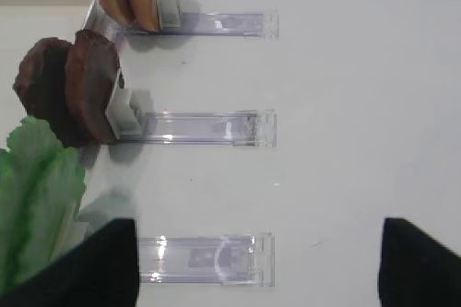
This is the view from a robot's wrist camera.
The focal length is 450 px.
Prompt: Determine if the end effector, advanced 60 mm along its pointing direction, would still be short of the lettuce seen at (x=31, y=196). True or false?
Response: true

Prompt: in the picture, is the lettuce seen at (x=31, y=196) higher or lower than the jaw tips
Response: In the picture, the lettuce seen at (x=31, y=196) appears higher than the jaw tips.

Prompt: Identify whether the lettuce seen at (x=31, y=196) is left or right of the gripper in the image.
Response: For the lettuce seen at (x=31, y=196), it's left.

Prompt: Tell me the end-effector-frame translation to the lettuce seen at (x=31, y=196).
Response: Move the gripper 120 mm left, 42 mm down and 113 mm forward.

